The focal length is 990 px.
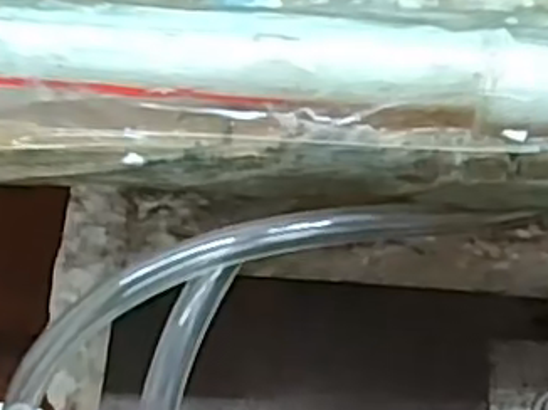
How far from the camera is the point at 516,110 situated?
0.719ft

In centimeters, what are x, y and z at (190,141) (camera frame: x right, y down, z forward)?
(-1.9, -1.5, 22.8)

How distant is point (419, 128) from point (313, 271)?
3.77 inches

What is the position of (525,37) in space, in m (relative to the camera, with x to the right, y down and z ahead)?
(0.056, -0.037, 0.224)

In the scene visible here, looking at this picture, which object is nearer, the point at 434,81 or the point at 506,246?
the point at 434,81

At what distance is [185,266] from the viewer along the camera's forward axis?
230mm

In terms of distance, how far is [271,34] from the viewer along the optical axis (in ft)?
0.730

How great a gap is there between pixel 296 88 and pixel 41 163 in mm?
62

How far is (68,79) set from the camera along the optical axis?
0.741 ft

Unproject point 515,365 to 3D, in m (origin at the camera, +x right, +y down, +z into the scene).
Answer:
(0.065, 0.043, 0.279)

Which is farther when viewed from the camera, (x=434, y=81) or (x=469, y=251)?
(x=469, y=251)

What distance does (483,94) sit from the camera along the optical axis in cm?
21.8

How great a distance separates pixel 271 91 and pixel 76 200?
0.122 meters

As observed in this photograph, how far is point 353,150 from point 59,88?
2.72 inches

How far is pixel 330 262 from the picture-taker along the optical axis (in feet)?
1.023

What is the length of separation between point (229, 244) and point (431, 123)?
0.177 feet

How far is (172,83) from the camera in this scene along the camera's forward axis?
0.741ft

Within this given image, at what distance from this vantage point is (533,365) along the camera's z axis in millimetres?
278

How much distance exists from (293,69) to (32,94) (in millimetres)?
61

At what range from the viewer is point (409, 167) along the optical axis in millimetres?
226
